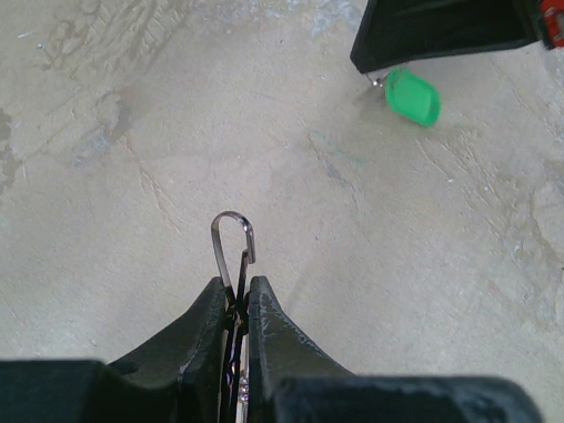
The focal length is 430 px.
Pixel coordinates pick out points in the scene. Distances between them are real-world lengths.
[INFO] distance from point (541, 29) to point (180, 164): 0.170 m
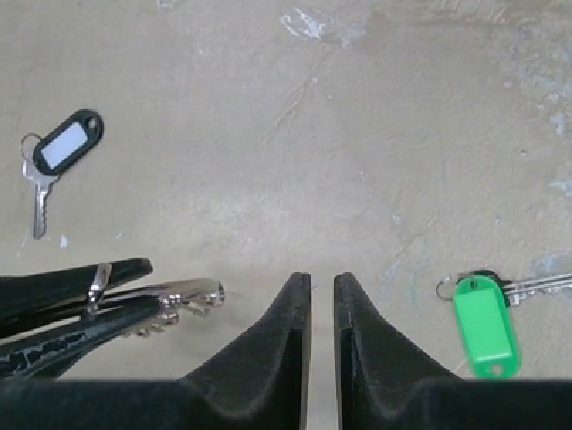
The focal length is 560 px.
[INFO] distance from point (24, 139) to point (531, 226): 0.285 m
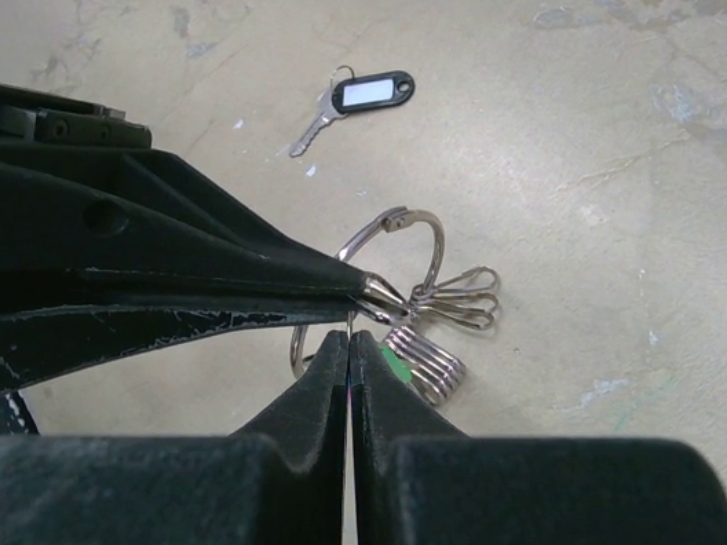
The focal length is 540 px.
[INFO] distance from point (510, 180) to point (675, 412): 0.123 m
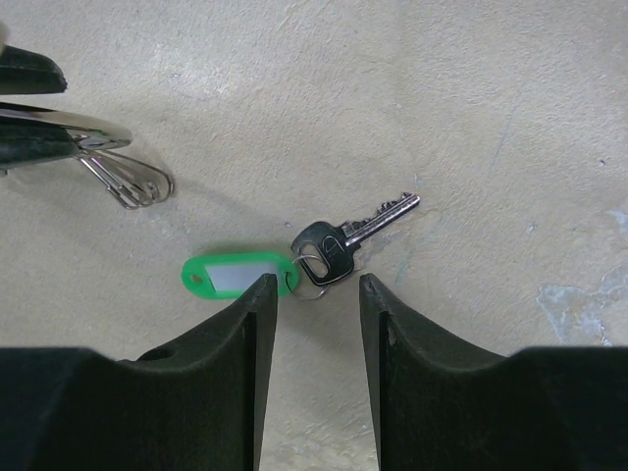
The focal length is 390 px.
[INFO] distance from point (432, 65) to point (65, 122): 0.114 m
